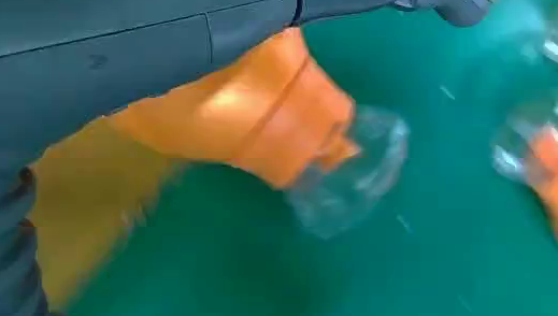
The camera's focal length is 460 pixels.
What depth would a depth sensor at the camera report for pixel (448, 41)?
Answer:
25.7 cm.
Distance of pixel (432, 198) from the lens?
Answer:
22.9 cm.
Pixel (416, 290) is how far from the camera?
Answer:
21.5 cm.
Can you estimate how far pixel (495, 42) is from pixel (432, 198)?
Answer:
11.6 cm.
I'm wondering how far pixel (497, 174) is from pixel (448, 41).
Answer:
8.3 cm.
